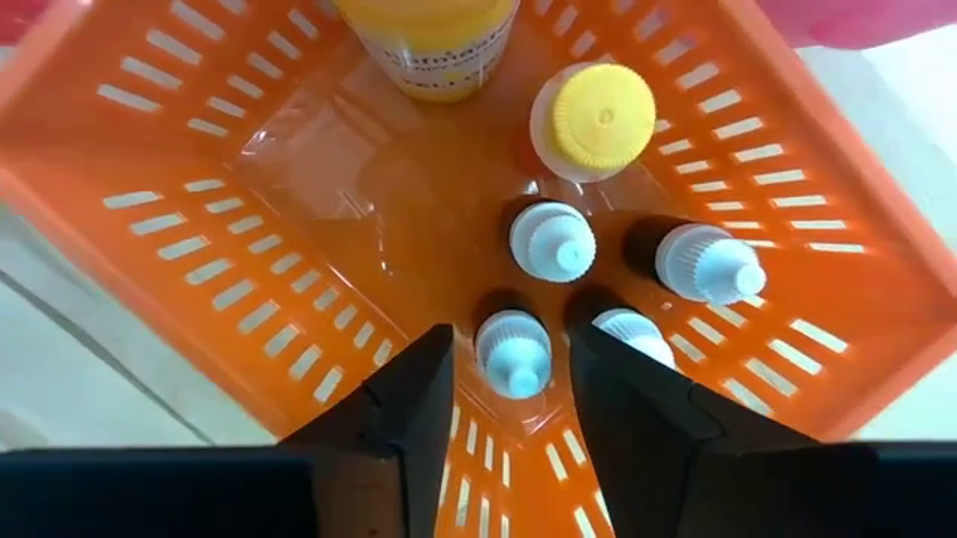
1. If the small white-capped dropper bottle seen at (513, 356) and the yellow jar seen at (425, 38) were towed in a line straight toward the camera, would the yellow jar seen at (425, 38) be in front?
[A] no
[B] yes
[B] yes
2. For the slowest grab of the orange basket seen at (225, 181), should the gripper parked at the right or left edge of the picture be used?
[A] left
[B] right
[B] right
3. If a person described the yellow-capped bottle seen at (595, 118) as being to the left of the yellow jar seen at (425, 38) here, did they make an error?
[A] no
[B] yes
[B] yes
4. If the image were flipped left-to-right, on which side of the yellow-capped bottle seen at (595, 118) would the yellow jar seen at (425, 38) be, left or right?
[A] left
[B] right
[B] right
